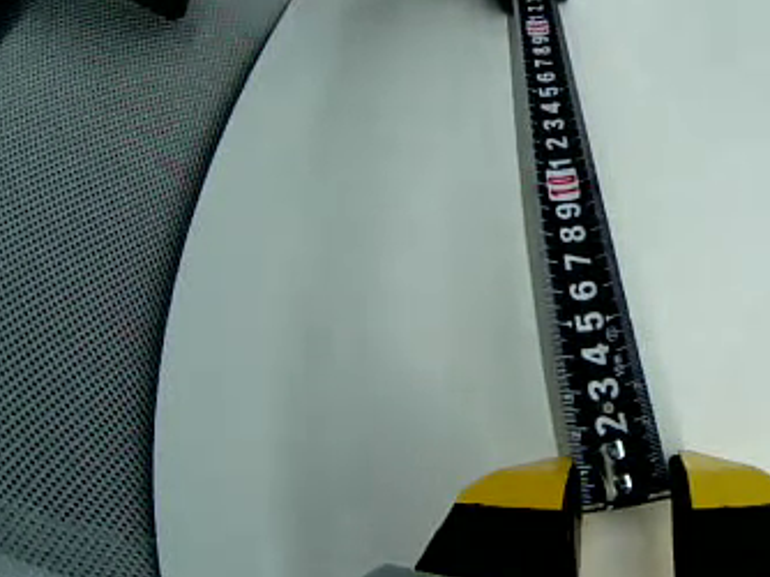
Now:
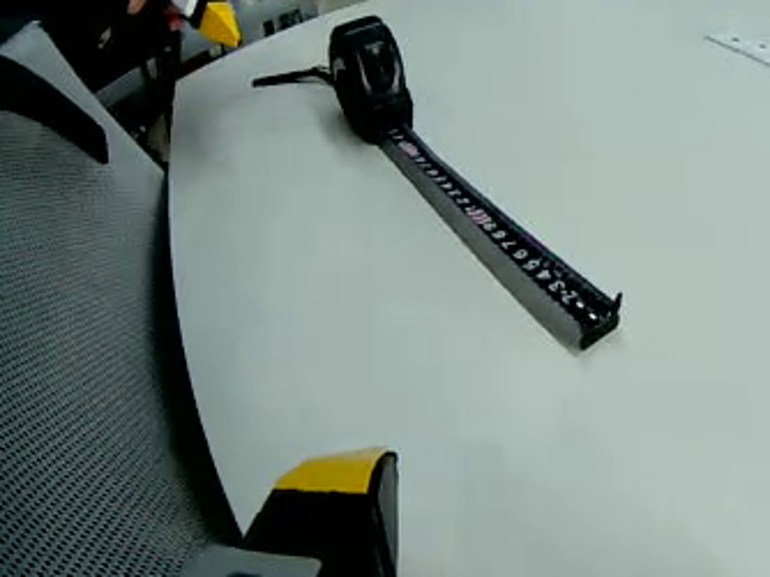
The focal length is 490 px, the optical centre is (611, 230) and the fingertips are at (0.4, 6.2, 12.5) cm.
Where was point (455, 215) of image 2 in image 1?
[527, 155]
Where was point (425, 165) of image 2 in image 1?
[544, 61]
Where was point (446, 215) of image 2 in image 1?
[520, 146]
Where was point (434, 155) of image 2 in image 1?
[565, 51]
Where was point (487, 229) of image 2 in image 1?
[554, 200]
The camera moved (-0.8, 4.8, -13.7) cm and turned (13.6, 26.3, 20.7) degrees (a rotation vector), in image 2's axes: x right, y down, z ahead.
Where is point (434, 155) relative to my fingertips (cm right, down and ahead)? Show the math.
Same point in image 1: (565, 51)
Lens distortion: small
With the camera's turn undone = (565, 51) rotated by (-13.6, -26.3, -20.7) degrees = (271, 228)
Parallax in x = 271 - 434 = -163 px
Pixels from centre = 271 - 611 = -340 px
Depth = (focal length * move right - pixels from centre * move ahead) / parallax = (490 * (-0.8) - (-340) * (-13.7)) / (-163) = (-392 - 4658) / (-163) = -5050 / (-163) = 31.0 cm
Right of the camera ~ -11.8 cm
Down from the camera ~ -5.0 cm
Offset = (right, down, depth) - fingertips = (-11.8, -5.0, 31.0) - (0.4, 6.2, 12.5) = (-12.2, -11.2, 18.5) cm
Would the fingertips close on that exact spot? no
